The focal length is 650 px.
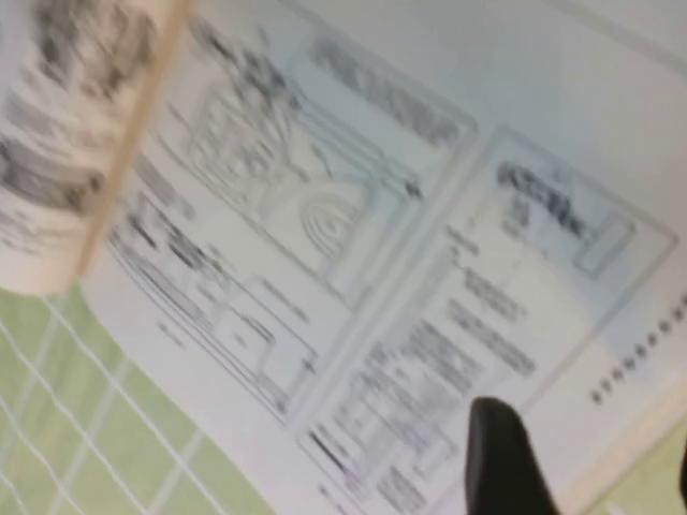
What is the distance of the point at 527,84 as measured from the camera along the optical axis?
0.510 feet

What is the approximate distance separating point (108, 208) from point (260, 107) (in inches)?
3.29

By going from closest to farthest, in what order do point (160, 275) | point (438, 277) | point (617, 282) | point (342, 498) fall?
point (617, 282)
point (438, 277)
point (342, 498)
point (160, 275)

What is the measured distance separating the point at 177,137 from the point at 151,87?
0.066ft

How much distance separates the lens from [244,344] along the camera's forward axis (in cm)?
21.7

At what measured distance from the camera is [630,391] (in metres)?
0.152

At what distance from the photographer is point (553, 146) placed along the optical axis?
0.154 m

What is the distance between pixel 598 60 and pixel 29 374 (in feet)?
0.951

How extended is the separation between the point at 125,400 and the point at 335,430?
0.401 ft

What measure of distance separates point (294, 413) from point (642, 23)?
14.4 centimetres

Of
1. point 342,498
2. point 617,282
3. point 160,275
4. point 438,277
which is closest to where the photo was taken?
point 617,282

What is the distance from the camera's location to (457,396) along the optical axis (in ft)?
0.580

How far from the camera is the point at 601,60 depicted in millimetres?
146

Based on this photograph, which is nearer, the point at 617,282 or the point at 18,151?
the point at 617,282

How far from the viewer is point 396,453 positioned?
0.190 m

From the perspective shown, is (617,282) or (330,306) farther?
(330,306)

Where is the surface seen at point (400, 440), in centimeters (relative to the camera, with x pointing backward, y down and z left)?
(-18.9, 4.9, -1.7)

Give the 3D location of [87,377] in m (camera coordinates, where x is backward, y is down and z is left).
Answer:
(-0.295, 0.047, 0.114)

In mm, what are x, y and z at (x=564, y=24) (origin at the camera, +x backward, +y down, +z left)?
(-150, -57, -51)

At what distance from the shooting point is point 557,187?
154 mm

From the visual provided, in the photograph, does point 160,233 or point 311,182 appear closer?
point 311,182

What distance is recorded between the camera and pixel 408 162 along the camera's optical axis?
6.89 inches
